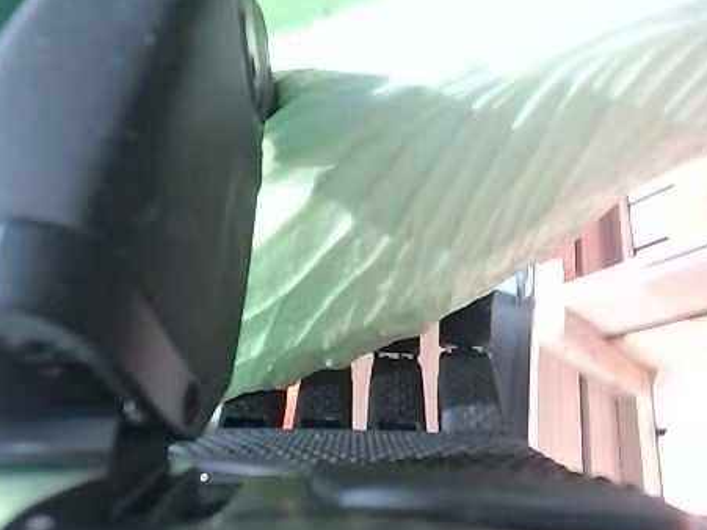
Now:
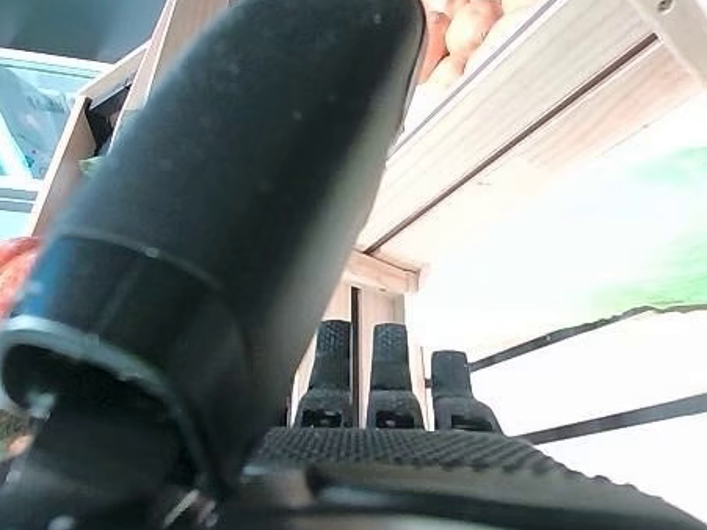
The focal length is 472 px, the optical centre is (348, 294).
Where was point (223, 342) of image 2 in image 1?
on the gripper
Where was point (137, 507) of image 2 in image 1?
on the gripper
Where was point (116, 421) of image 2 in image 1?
on the gripper
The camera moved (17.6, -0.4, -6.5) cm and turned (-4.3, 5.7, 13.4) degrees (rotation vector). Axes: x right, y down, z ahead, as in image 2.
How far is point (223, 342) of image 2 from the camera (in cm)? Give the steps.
Match in image 1: it moves with the camera, so can't triangulate
Estimated depth ≈ 5.3 cm
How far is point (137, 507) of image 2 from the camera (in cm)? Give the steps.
Match in image 1: it moves with the camera, so can't triangulate
Estimated depth ≈ 4.9 cm
